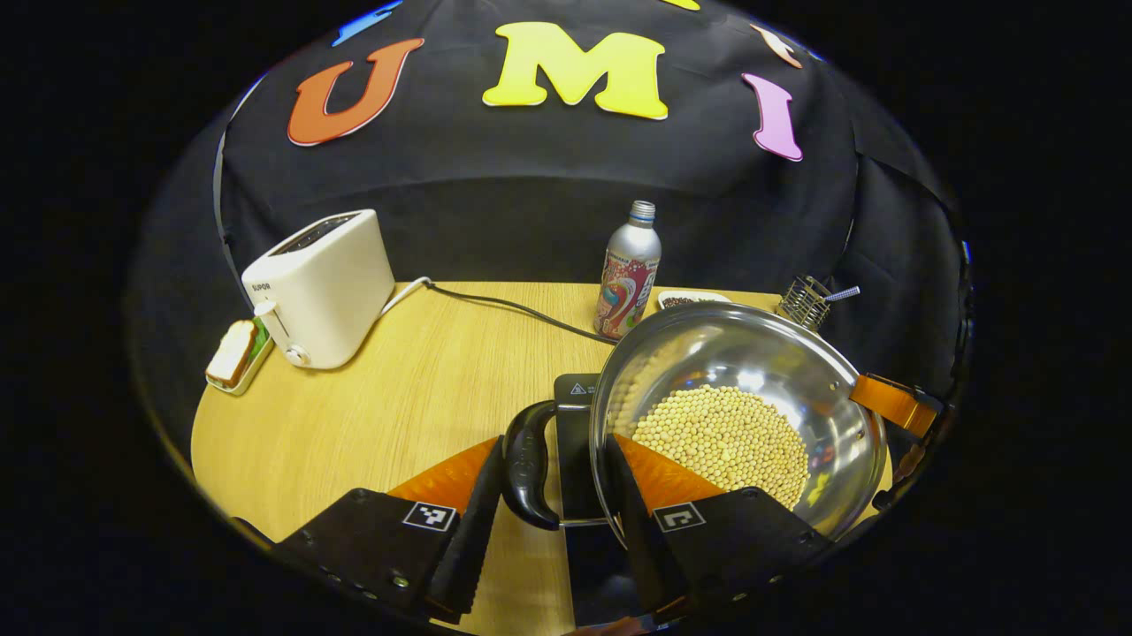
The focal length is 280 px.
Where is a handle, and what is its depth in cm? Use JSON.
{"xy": [524, 442], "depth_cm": 12.7}
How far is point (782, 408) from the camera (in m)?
0.198
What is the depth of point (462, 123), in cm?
33.0
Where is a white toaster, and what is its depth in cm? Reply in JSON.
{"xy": [328, 272], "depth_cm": 20.7}
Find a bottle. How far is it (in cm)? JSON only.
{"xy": [634, 241], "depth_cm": 27.7}
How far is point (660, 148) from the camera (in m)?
0.391
